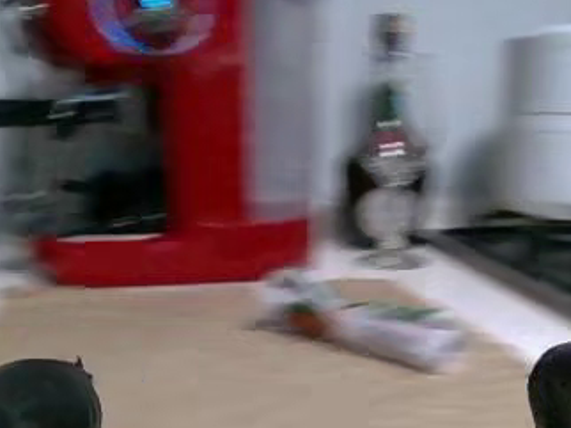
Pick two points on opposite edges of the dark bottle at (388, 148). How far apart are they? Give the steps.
Actual size ~ 22.0 cm
Edges: (376, 248), (404, 17)
Size in the image = sqrt((404 - 376)**2 + (248 - 17)**2) = 233 px
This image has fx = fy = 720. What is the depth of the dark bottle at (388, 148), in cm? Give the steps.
Distance from the camera = focal length * actual size / size in the image = 720 * 22.0 / 233 = 68.0 cm
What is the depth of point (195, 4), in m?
0.516
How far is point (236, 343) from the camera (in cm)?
43.0
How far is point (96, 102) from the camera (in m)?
0.568
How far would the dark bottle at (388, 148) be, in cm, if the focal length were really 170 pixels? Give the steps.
Distance from the camera = focal length * actual size / size in the image = 170 * 22.0 / 233 = 16.1 cm
